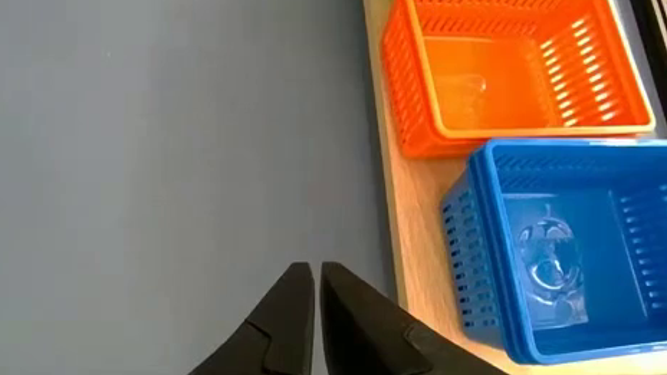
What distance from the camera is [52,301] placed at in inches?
10.27

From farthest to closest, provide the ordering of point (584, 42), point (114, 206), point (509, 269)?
point (584, 42)
point (114, 206)
point (509, 269)

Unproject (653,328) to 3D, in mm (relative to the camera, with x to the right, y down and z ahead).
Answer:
(179, 80, 290)

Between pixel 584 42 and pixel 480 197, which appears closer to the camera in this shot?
pixel 480 197

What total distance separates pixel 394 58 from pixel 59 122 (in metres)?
0.217

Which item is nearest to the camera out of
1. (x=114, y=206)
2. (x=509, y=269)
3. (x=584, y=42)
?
(x=509, y=269)

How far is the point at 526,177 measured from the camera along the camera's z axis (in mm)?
312

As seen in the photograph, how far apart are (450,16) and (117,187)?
0.818 feet

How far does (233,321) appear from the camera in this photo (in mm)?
291

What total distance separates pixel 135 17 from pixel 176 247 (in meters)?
0.173

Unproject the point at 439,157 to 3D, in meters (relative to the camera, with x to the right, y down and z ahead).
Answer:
(0.067, -0.019, 0.326)

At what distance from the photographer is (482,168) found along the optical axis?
0.259 meters

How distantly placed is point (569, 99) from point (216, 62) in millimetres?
249

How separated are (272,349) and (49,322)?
0.246 m

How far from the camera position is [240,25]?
0.371 metres

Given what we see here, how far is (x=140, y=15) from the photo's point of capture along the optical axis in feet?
1.137

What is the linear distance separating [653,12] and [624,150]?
0.980ft

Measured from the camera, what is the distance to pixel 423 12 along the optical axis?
340 mm

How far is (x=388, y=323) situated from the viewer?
79 millimetres

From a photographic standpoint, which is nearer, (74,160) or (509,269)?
(509,269)

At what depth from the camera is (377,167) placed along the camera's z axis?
364 mm

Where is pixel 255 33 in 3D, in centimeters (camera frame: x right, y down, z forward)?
(-6.0, -11.6, 37.3)

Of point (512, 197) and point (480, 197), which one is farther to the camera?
point (512, 197)
